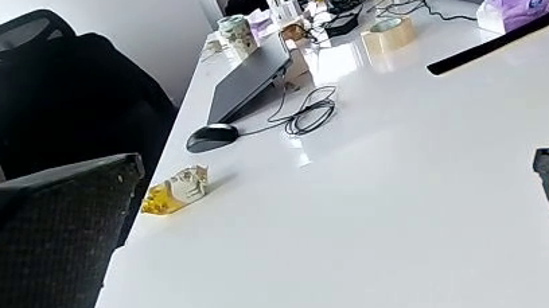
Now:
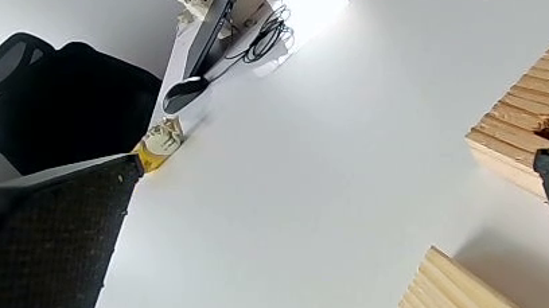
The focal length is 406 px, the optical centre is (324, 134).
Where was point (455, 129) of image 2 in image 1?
out of view
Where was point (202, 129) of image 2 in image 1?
[229, 187]
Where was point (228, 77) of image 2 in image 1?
[262, 139]
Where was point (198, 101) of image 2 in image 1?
[226, 152]
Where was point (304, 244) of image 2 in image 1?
out of view
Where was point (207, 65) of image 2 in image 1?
[239, 114]
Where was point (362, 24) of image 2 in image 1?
[424, 151]
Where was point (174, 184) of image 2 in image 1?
[193, 243]
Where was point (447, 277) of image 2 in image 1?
out of view
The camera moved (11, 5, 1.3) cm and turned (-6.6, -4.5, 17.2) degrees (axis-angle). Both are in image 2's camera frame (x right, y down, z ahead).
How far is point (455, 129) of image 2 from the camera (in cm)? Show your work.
Same point in image 1: out of view, so can't triangulate
Estimated depth ~ 27.1 cm
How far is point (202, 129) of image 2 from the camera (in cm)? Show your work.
Same point in image 1: (229, 187)
Lens distortion: small
With the camera's turn undone = (229, 187) rotated by (6.6, 4.5, -17.2) degrees = (275, 161)
Disparity in x = 275 - 202 = 73 px
Pixels from centre = 275 - 324 = -49 px
Depth = (focal length * move right - pixels from centre * move ahead) / disparity = (406 * 11 - (-49) * 1.3) / 73 = (4466 - (-63.7)) / 73 = 4529.7 / 73 = 62.1 cm
